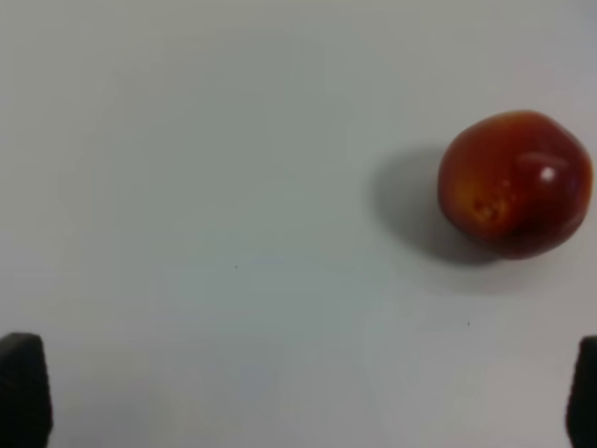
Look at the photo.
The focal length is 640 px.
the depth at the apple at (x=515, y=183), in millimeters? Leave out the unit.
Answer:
309
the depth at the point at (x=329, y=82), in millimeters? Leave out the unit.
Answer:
418
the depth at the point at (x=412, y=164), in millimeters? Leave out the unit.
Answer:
389
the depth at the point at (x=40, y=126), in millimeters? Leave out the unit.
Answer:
401
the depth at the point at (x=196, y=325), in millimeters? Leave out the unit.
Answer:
341
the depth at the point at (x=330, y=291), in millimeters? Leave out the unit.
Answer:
351
